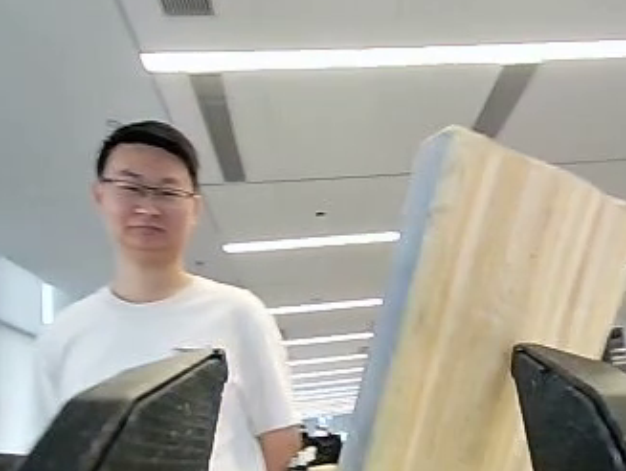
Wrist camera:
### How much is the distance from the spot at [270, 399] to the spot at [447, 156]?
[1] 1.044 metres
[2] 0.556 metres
[1] 1.044 metres

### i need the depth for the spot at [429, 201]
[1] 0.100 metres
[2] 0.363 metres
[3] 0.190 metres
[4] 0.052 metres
[1] 0.100 metres

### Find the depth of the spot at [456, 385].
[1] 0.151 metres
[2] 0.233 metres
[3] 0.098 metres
[3] 0.098 metres

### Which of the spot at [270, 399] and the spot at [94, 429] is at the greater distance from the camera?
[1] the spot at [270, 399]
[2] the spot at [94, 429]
[1] the spot at [270, 399]

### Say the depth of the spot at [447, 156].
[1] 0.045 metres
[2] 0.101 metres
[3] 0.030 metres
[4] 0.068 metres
[2] 0.101 metres

